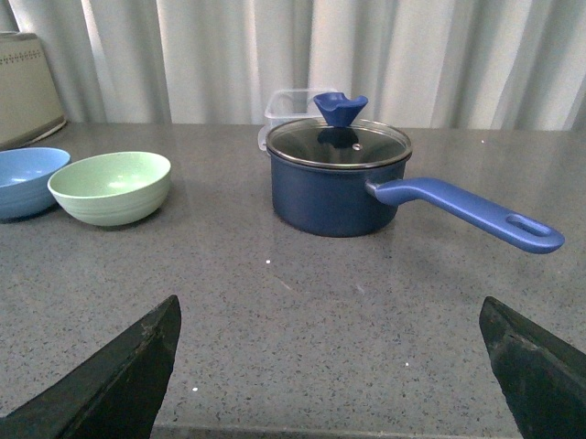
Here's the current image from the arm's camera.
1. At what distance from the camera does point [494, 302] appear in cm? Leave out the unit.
9.6
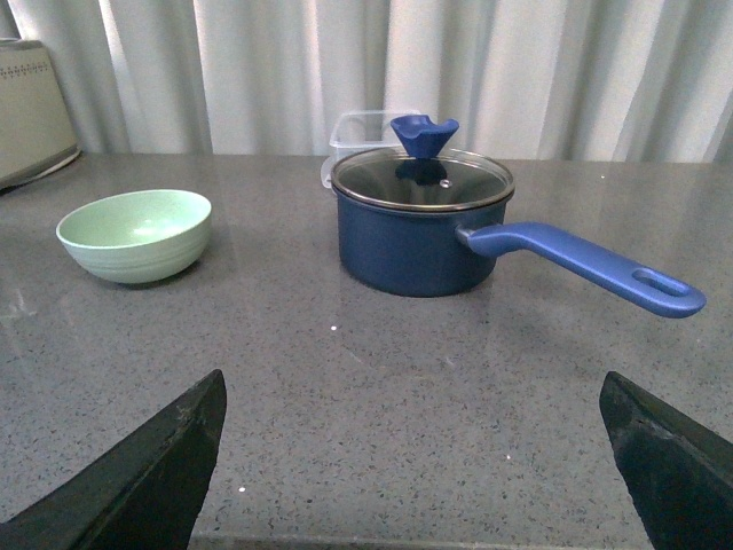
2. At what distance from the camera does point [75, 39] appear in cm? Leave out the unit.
74.3
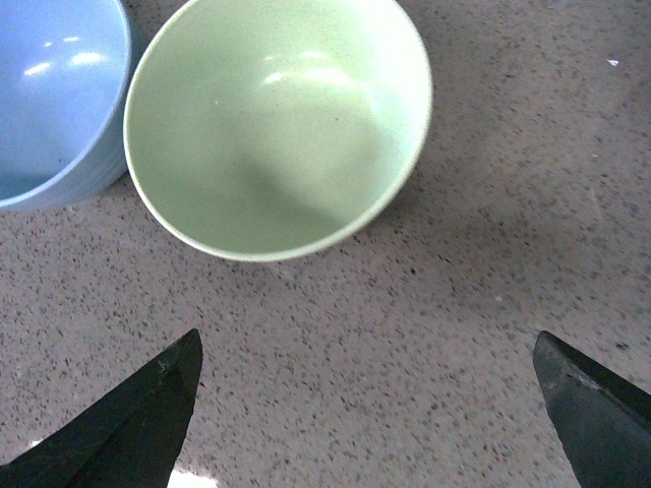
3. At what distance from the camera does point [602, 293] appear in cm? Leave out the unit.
18.3
